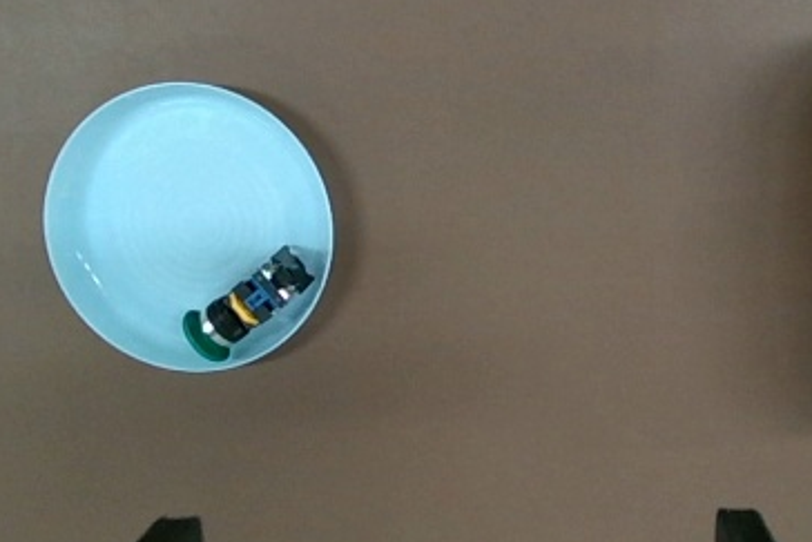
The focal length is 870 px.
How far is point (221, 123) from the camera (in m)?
0.544
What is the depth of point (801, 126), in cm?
53.3
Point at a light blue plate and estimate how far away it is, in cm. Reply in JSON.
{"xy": [184, 181], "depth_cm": 55.1}
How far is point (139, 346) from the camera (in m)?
0.559
